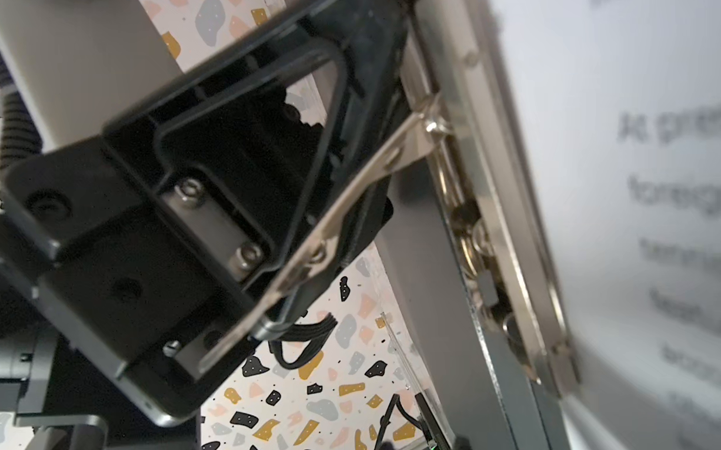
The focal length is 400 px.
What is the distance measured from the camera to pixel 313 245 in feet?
0.307

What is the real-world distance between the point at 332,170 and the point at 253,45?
0.094ft

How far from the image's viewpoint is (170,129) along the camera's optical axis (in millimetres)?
103

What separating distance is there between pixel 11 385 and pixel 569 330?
215mm

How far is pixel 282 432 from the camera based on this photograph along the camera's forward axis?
2.462 ft

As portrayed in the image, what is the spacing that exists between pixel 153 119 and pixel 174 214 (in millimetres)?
22

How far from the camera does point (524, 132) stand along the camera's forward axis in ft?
0.182

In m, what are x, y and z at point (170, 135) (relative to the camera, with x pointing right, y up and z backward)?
(-0.045, 0.020, -0.105)

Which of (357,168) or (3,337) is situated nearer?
(357,168)

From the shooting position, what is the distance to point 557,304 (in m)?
0.065

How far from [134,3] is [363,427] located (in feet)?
2.545

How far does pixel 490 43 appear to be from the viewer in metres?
0.056

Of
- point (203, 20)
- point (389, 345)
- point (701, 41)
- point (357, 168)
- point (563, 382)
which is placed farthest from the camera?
point (389, 345)

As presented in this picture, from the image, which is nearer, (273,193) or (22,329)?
(273,193)

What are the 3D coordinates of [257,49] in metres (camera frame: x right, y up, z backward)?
(-0.021, 0.035, -0.089)

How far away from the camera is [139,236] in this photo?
113 millimetres

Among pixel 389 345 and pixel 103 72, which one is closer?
pixel 103 72

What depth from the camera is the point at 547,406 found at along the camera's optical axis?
0.284ft

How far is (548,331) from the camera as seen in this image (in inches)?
2.62

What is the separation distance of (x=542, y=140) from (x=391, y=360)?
2.467 ft

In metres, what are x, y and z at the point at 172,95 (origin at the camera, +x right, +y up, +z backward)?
(-0.042, 0.028, -0.099)

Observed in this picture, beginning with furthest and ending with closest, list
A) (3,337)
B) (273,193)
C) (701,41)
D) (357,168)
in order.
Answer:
(3,337) → (273,193) → (357,168) → (701,41)

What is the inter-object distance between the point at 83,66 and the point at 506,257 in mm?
129
